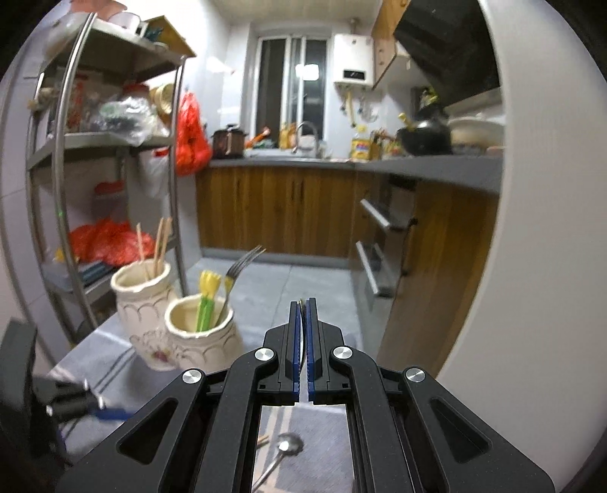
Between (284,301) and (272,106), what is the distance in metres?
1.83

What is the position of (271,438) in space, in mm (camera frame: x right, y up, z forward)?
(-34, -195, 184)

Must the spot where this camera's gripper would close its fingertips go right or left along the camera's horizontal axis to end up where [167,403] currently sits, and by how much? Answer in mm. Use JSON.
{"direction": "left", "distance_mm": 44}

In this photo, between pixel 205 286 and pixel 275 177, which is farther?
pixel 275 177

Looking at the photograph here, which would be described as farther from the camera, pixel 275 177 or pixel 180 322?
pixel 275 177

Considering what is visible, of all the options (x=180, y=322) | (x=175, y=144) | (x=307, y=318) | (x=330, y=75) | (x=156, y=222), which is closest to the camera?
(x=307, y=318)

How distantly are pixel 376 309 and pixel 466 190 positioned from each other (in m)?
0.61

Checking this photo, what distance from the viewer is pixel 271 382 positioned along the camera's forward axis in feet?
0.23

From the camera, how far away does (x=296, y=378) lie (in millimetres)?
74

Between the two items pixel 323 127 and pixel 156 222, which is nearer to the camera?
pixel 156 222

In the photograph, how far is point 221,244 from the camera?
1.77 m

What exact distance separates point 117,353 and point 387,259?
74.1 cm

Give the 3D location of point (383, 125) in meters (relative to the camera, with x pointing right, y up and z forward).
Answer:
(0.668, 1.059, 1.689)

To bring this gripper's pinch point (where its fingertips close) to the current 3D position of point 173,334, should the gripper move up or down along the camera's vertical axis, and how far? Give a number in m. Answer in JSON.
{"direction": "down", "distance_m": 0.049}

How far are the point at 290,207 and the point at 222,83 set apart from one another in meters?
1.41

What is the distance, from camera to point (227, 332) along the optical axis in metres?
0.23

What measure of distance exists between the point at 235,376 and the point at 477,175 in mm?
313

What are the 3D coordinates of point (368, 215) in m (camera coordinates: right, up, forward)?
(0.307, 0.171, 1.091)

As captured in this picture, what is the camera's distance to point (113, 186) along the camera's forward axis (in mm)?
716

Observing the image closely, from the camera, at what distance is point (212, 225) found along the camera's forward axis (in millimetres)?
1722

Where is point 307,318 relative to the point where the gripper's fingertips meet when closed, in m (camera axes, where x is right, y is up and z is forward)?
(0.001, 0.005, -0.023)

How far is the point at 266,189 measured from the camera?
1.59m

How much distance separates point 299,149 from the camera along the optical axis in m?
1.88

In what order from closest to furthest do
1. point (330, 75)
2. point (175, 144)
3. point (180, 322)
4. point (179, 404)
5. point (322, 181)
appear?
point (179, 404) < point (180, 322) < point (175, 144) < point (322, 181) < point (330, 75)

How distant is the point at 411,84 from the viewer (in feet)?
4.37

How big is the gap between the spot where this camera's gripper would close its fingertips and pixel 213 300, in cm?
17.5

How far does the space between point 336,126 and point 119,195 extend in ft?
5.87
